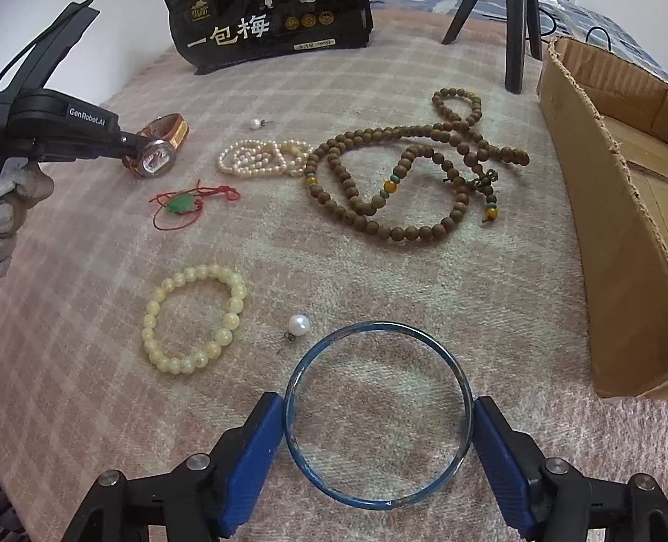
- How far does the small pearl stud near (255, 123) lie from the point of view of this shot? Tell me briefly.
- Estimated at 9.1 inches.
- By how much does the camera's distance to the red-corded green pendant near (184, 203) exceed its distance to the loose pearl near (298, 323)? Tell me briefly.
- 2.5 inches farther.
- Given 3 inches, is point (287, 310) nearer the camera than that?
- no
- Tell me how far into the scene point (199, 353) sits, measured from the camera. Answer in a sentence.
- It's 5.3 inches away.
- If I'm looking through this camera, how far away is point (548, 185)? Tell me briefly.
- Around 6.2 inches.
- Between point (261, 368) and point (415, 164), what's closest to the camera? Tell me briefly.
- Point (261, 368).
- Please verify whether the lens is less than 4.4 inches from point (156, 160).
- no
